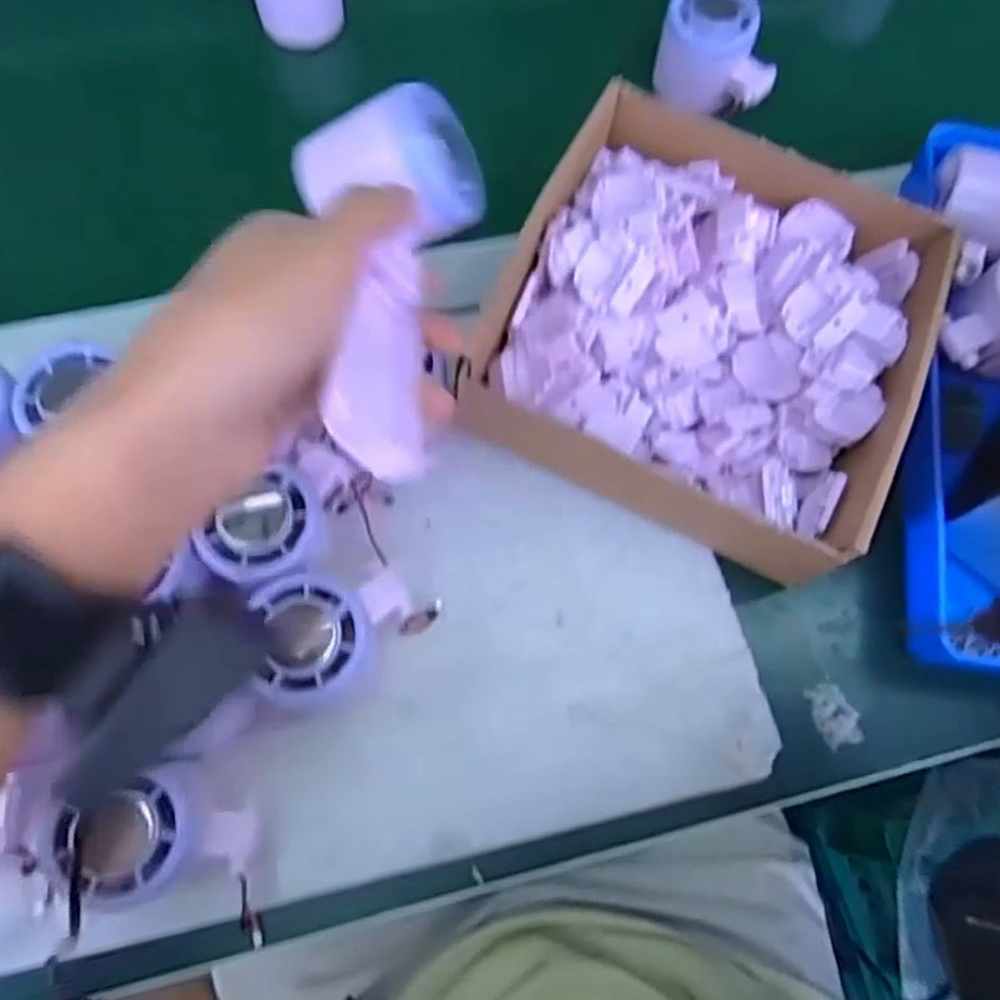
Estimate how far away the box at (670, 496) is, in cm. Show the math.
Opposite edges: (517, 238), (913, 423)
Real span ≈ 23.2 cm
Apparent span = √((913 - 517)² + (423 - 238)²) = 437 px
Focal length ≈ 790 px
Depth = focal length · real span / apparent span = 790 · 23.2 / 437 = 41.9 cm
